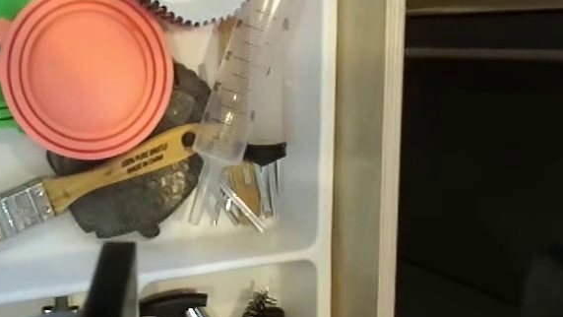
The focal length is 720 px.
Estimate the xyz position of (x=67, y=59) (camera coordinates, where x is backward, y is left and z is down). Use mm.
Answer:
(-368, 112, -52)

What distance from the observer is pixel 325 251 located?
0.431m

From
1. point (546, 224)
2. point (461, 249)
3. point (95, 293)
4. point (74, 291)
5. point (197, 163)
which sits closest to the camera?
point (95, 293)

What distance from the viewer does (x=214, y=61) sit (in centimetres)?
42.5

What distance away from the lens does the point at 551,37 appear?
0.690 meters

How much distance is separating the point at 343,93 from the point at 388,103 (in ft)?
0.116

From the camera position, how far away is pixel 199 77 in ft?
1.367

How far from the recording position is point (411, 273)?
34.37 inches

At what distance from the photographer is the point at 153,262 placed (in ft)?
1.289

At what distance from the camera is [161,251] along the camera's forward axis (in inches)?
16.08

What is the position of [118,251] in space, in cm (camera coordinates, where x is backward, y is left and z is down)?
(-14.4, 3.3, 1.9)

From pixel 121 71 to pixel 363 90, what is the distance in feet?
0.431

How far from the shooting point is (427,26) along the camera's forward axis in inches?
32.35

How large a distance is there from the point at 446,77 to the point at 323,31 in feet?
1.360

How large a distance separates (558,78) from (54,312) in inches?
19.76

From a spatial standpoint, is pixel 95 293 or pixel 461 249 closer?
pixel 95 293

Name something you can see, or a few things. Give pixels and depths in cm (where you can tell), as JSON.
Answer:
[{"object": "open drawer", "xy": [367, 130], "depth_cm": 40.2}, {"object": "clear tube", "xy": [261, 42]}, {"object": "brush handle", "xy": [126, 164], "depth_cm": 39.0}]

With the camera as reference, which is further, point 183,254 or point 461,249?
point 461,249
